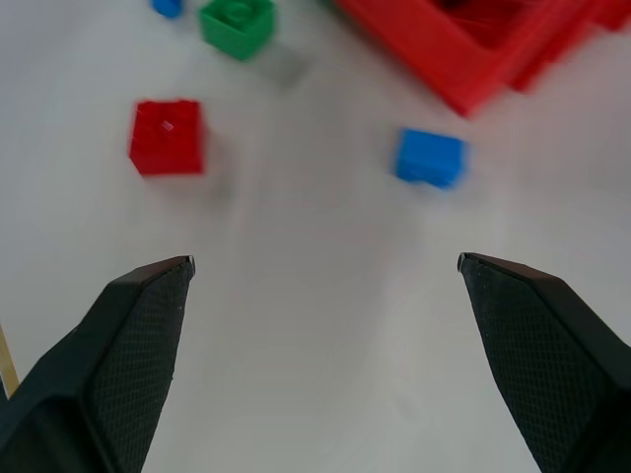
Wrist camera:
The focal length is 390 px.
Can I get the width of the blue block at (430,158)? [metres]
roughly 0.035 m
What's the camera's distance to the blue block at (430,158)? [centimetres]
roughly 20.2 cm
